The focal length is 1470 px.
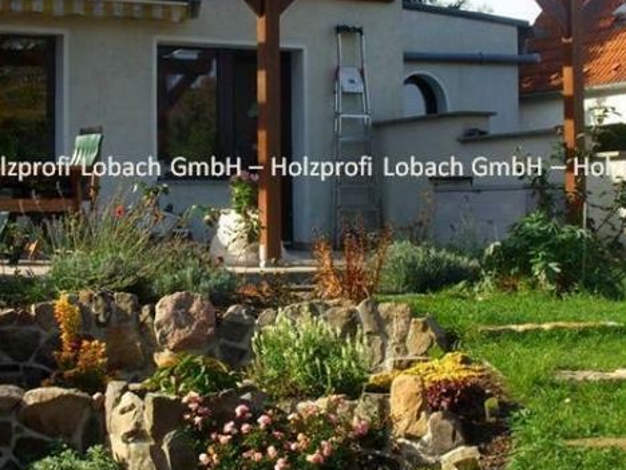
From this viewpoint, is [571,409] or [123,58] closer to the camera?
[571,409]

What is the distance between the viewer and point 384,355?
10392mm

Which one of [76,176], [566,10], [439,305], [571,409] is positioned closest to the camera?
[571,409]

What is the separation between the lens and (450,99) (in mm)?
22248

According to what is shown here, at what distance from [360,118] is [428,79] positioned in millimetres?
4351

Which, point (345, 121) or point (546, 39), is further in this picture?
point (546, 39)

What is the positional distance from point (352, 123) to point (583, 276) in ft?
19.9

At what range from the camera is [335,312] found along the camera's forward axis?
10.6 meters

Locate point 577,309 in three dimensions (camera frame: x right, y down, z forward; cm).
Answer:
(200, 56, 1123)

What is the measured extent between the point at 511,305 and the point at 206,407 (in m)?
3.18

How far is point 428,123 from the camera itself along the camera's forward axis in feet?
57.0

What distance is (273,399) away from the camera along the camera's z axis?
9629 mm

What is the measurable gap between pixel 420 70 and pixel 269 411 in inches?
538

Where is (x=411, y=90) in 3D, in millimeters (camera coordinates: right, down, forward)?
(1523, -2239, 22735)

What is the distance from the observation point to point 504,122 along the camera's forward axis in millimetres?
22749

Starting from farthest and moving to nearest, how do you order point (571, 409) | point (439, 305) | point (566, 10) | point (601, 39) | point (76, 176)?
point (601, 39) > point (566, 10) > point (76, 176) > point (439, 305) > point (571, 409)

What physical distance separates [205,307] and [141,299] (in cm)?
70

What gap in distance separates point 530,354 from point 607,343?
2.15 feet

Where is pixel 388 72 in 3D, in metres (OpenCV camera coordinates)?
(0.96, -2.07, 18.71)

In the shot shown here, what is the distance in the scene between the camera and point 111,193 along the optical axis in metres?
16.5

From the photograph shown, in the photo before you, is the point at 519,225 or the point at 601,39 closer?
the point at 519,225

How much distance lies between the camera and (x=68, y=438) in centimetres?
959

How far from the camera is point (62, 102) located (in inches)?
650
